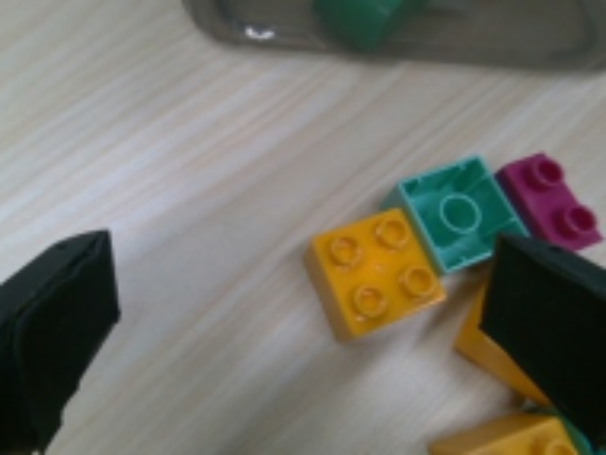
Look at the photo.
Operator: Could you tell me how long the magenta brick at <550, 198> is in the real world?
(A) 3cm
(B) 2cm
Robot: A
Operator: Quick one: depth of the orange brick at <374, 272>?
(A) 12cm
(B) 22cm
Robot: A
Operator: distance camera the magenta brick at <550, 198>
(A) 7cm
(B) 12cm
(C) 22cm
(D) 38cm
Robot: B
